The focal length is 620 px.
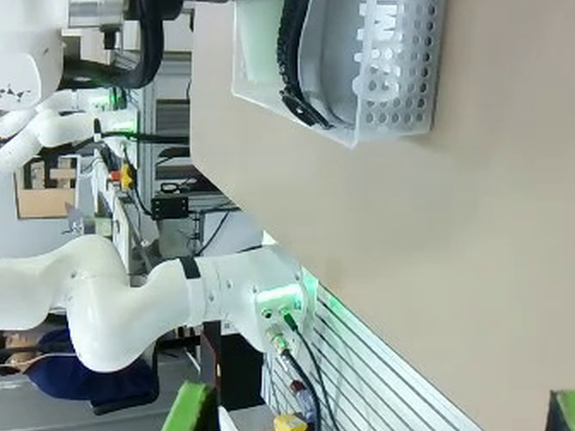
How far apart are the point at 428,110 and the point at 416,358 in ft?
0.70

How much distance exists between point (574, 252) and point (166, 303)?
0.72m

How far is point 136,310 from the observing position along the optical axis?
3.070 feet

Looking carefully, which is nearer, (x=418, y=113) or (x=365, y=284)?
(x=418, y=113)

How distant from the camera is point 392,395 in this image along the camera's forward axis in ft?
2.67

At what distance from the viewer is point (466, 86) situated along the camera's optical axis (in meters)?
0.43

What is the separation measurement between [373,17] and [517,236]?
0.19 meters

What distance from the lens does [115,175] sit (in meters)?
2.35

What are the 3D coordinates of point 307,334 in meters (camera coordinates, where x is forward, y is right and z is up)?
(1.030, 0.031, -0.199)

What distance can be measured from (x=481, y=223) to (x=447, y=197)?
4.3 centimetres

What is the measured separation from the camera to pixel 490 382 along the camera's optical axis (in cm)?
43.2

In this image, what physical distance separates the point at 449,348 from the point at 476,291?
2.41 inches

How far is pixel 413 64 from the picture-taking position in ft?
1.48

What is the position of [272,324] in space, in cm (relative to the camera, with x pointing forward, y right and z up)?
(102.6, -2.6, -18.1)

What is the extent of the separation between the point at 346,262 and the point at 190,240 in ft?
6.61

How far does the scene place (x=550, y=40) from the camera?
1.161 feet

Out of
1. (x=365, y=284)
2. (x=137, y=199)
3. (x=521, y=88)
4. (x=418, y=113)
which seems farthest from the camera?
(x=137, y=199)

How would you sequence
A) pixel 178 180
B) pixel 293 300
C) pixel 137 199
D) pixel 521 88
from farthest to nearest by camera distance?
pixel 178 180 → pixel 137 199 → pixel 293 300 → pixel 521 88

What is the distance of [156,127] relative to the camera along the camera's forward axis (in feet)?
7.43

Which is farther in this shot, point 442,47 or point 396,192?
point 396,192

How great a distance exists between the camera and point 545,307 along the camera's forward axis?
1.235 feet

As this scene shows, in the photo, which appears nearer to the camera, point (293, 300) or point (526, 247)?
point (526, 247)

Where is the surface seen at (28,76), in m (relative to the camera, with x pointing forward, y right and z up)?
(0.503, -0.228, 0.120)
